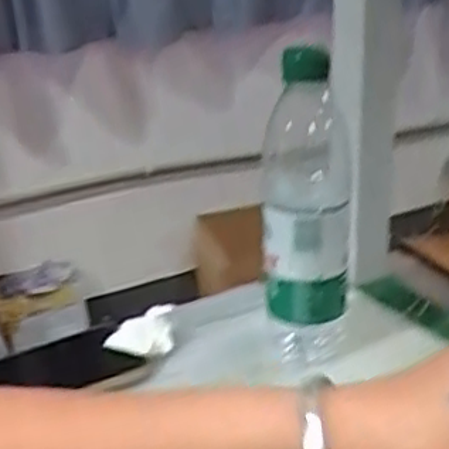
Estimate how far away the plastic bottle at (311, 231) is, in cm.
57.7
